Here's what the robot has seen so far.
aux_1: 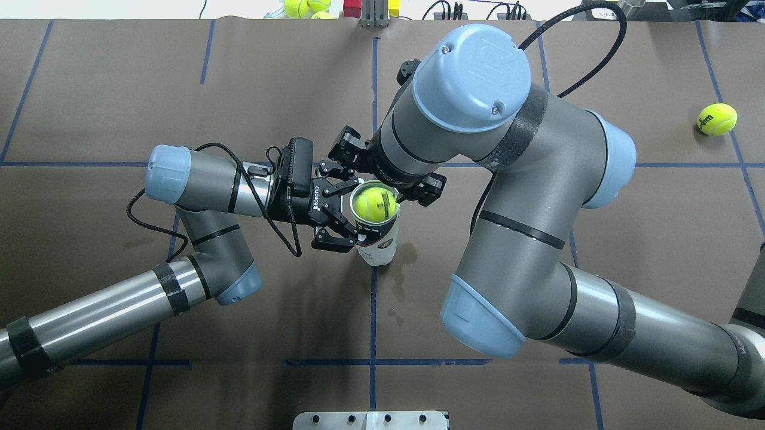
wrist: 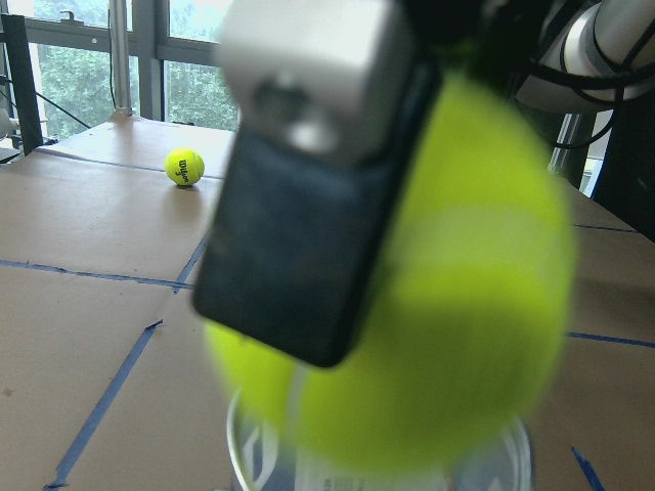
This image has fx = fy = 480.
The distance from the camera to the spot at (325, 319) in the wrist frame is 91 mm.
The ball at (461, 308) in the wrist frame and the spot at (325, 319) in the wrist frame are 40 mm apart.
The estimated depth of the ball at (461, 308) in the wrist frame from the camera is 114 mm.
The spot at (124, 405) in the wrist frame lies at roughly 387 mm from the camera.
